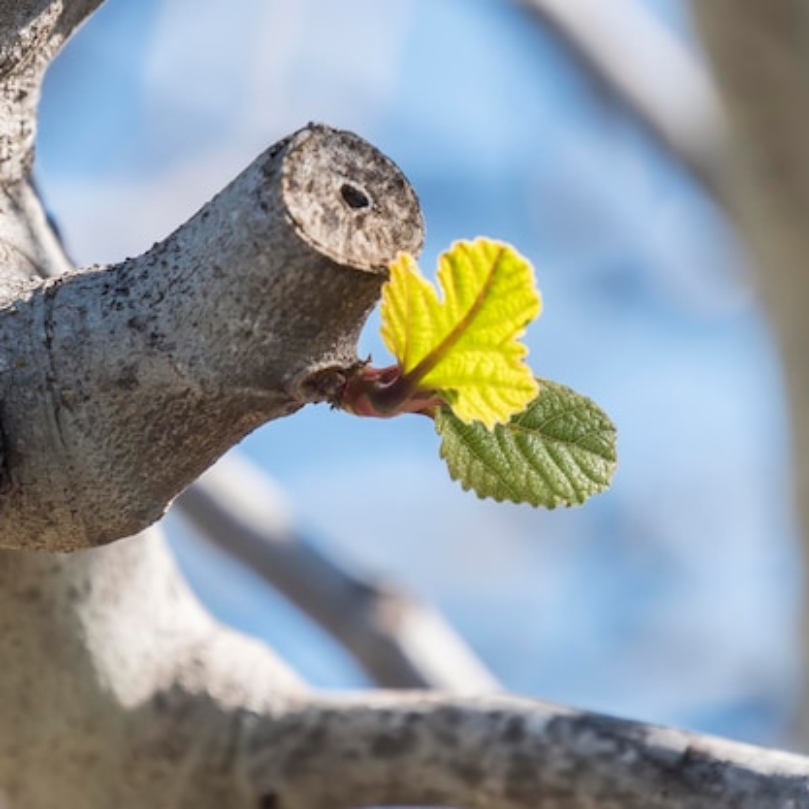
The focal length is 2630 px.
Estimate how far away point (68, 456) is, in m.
0.44
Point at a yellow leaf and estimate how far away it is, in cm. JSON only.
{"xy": [464, 328], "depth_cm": 43.0}
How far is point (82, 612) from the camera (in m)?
0.57
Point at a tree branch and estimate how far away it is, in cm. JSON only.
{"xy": [189, 340], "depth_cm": 43.1}
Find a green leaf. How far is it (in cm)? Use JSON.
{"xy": [534, 451], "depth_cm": 45.2}
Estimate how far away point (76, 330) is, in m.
0.44
